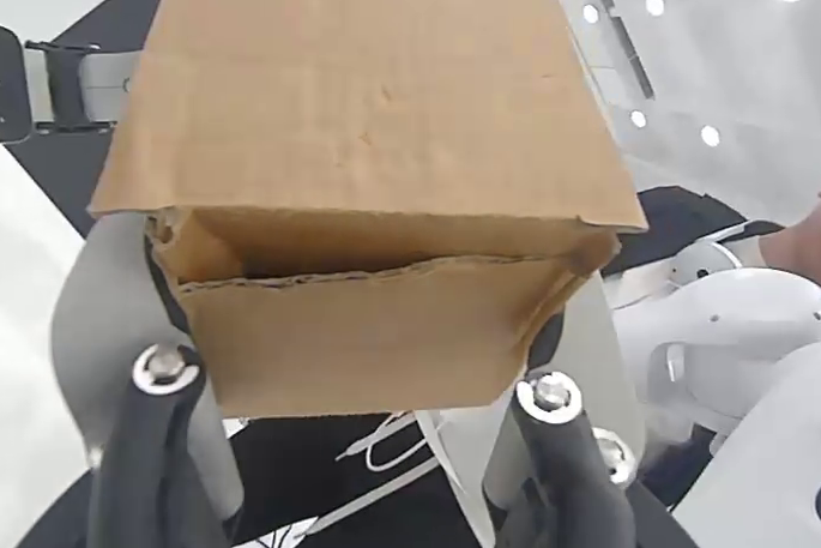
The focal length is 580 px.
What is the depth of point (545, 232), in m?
0.094
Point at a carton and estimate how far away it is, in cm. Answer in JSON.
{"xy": [354, 92], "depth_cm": 10.4}
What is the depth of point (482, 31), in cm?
11.8
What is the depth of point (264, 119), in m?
0.099
